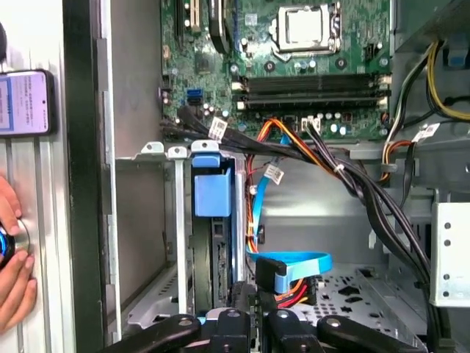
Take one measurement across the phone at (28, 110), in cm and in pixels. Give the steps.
Physical size ≈ 7.8 cm
Opposite edges: (28, 70), (28, 135)
Size in the image = 135 − 70 = 65 px
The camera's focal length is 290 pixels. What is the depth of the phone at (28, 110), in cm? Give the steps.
Depth = focal length × physical size / size in the image = 290 × 7.8 / 65 = 34.8 cm
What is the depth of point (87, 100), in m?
0.17
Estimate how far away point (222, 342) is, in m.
0.09
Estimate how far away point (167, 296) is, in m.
0.24
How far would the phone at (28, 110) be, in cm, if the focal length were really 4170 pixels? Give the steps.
Depth = focal length × physical size / size in the image = 4170 × 7.8 / 65 = 500.4 cm
